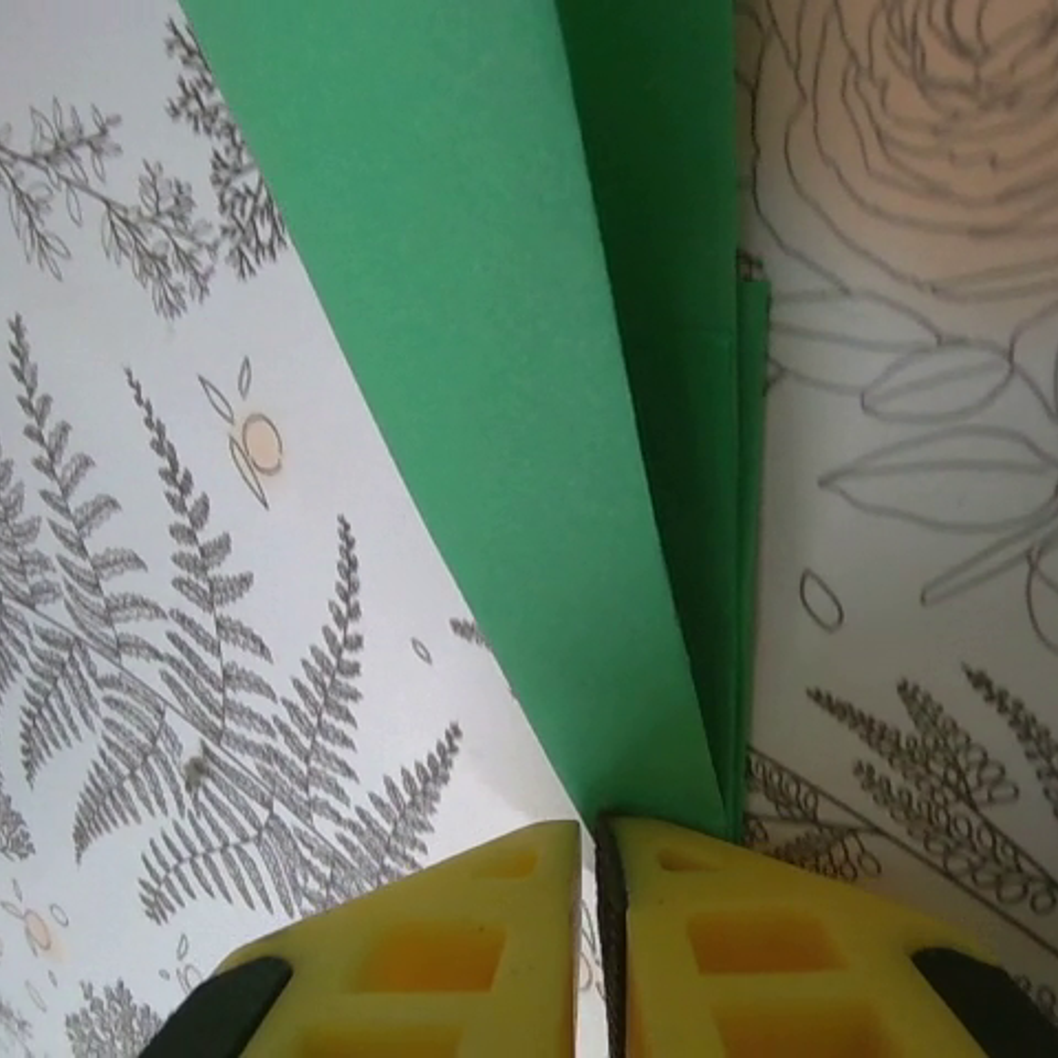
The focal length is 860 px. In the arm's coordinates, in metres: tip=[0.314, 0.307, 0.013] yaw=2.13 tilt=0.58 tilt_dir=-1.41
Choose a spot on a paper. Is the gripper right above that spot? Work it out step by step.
Paper: at (433, 192)
Spot straight below the gripper: (609, 845)
Offset right in the image ≈ -0.011 m
Offset up in the image ≈ 0.068 m
Image right, in the arm's axes = (cos(yaw), sin(yaw)) = (cos(2.13), sin(2.13)) = (-0.531, 0.848)
Image up, in the arm's axes = (-sin(yaw), cos(yaw)) = (-0.848, -0.531)
Move = offset right * image right + offset up * image up = -0.011 * (-0.531, 0.848) + 0.068 * (-0.848, -0.531) = (-0.052, -0.045) m
Goal = tip + move = (0.314, 0.307) + (-0.052, -0.045) = (0.262, 0.262) m
Length of the move = sqrt((-0.052)^2 + (-0.045)^2) = 0.069 m
Lined up (within 0.02 m)? 0.069 >= 0.02, so no
